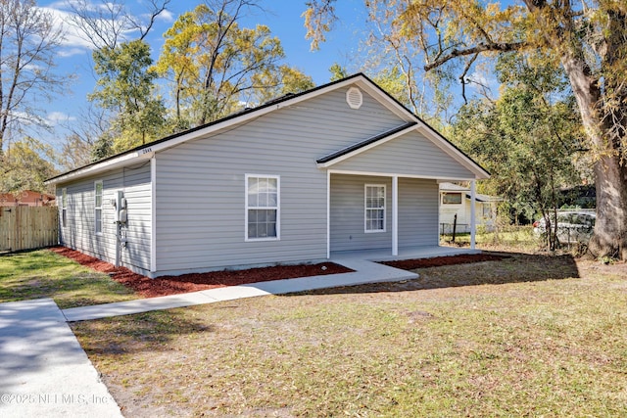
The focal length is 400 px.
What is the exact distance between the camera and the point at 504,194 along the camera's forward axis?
18125 millimetres

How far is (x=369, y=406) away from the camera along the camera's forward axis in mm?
3418

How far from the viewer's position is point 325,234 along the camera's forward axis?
452 inches

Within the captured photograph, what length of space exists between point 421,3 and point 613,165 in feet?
25.6

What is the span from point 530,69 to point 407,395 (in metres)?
14.6

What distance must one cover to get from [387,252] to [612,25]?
8523 mm

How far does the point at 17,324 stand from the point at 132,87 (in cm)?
1989

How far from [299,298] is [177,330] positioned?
104 inches

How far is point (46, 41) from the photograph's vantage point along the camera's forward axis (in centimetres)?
2009

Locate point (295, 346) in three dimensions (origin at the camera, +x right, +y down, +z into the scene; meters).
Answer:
(-0.22, 1.67, 4.93)

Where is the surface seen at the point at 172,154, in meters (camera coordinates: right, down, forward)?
(-3.16, -1.23, 9.10)

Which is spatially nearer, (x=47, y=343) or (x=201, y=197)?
(x=47, y=343)

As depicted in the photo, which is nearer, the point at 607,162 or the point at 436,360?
the point at 436,360

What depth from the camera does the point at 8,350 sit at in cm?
475

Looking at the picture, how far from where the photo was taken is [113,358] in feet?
14.8

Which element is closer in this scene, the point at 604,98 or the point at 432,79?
the point at 604,98

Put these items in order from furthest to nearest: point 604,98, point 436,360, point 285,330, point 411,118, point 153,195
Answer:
1. point 411,118
2. point 604,98
3. point 153,195
4. point 285,330
5. point 436,360

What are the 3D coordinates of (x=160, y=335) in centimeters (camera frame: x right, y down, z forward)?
(-204, 168, 538)

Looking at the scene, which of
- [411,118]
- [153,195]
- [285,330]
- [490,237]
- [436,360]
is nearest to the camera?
[436,360]

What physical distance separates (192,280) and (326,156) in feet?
16.5

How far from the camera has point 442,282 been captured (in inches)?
375

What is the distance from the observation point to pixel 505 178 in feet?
53.5

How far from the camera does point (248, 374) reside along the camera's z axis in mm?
4066
